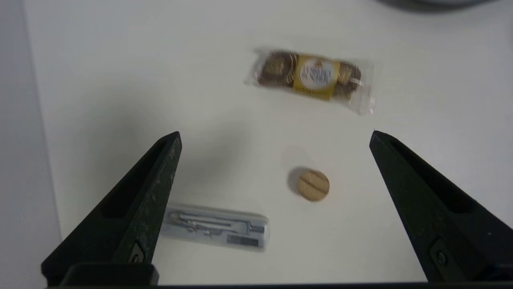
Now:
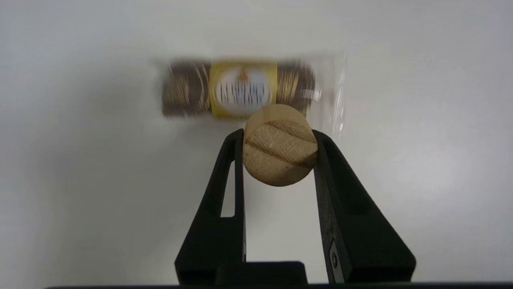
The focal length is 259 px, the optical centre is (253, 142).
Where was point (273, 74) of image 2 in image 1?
[337, 65]
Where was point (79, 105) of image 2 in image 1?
[201, 70]
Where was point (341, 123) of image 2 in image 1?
[372, 110]
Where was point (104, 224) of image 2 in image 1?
[198, 150]
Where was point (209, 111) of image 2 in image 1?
[290, 85]
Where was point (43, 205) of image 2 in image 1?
[160, 130]
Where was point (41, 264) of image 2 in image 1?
hidden
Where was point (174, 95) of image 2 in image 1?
[273, 68]
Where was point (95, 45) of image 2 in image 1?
[220, 35]
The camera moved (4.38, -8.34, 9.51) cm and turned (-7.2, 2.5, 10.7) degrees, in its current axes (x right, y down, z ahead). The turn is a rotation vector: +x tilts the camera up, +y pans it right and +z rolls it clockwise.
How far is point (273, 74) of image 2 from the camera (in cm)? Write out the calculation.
Match in image 1: (337, 65)
Lens distortion: small
Corrected for the turn = (337, 65) rotated by (7.2, -2.5, -10.7) degrees = (309, 15)
Parallax in y = 15 − 74 = -59 px
Pixels from centre = 15 − 142 = -127 px
Depth = (focal length × move down − pixels from centre × move ahead) / parallax = (259 × (-8.34) − (-127) × 9.51) / (-59) = (-2160.06 − (-1207.77)) / (-59) = -952.29 / (-59) = 16.1 cm
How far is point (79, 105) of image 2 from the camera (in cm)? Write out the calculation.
Match in image 1: (201, 70)
Lens distortion: small
Corrected for the turn = (201, 70) rotated by (7.2, -2.5, -10.7) degrees = (170, 45)
Parallax in x = 170 − 79 = 91 px
Pixels from centre = 170 − 253 = -83 px
Depth = (focal length × move right − pixels from centre × move ahead) / parallax = (259 × 4.38 − (-83) × 9.51) / 91 = (1134.42 − (-789.33)) / 91 = 1923.75 / 91 = 21.1 cm
